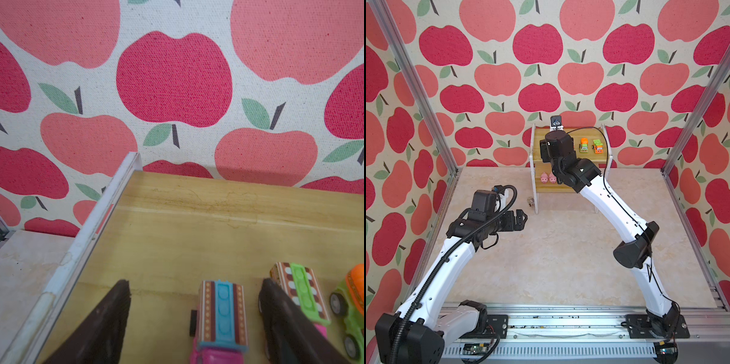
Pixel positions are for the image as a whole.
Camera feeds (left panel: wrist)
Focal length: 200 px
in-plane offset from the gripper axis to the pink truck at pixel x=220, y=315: right: 1.5 centimeters / down: 2.3 centimeters
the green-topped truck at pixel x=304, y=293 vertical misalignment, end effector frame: down: 2.3 centimeters
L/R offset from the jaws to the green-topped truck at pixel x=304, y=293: right: 6.4 centimeters
